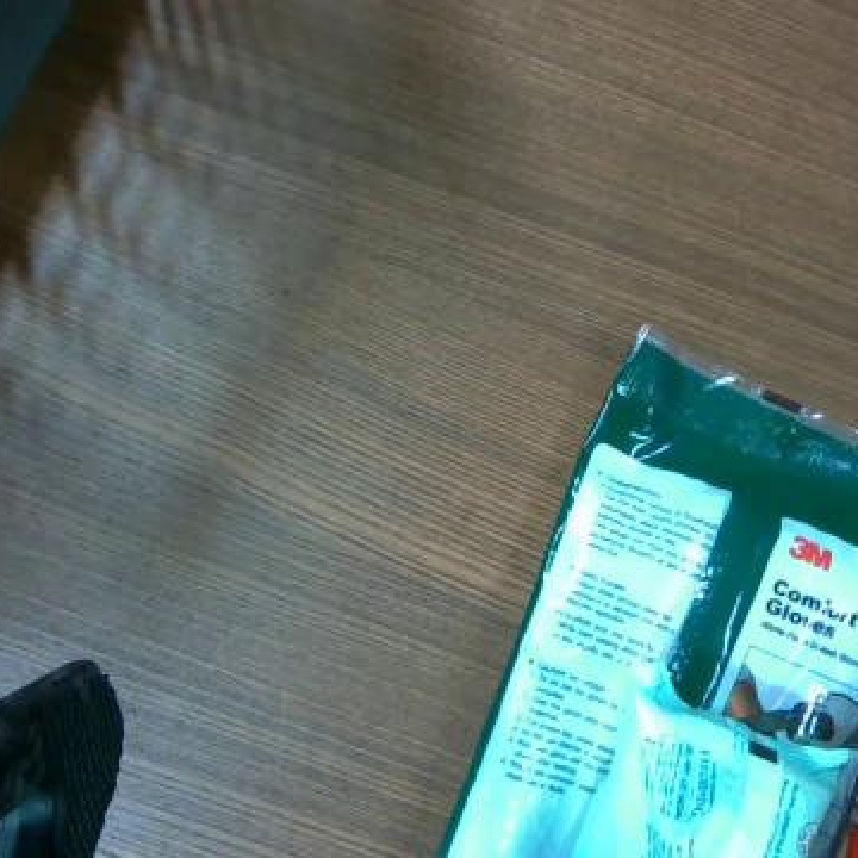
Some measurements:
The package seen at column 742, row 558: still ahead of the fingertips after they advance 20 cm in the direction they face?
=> No
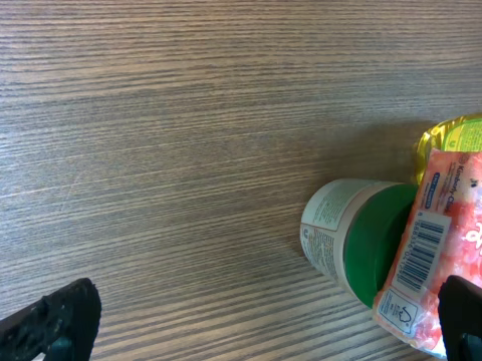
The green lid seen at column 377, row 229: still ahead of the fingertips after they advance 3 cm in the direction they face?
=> Yes
